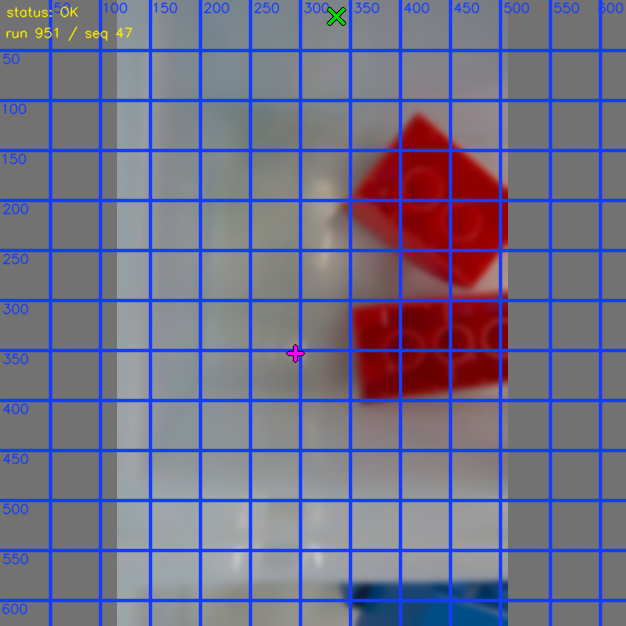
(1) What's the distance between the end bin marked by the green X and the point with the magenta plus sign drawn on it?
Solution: Estimated: 10 cm.
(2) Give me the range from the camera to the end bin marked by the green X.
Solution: It's roughly 10 cm from the lens.
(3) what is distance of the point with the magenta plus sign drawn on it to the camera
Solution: I'd say 15 cm.
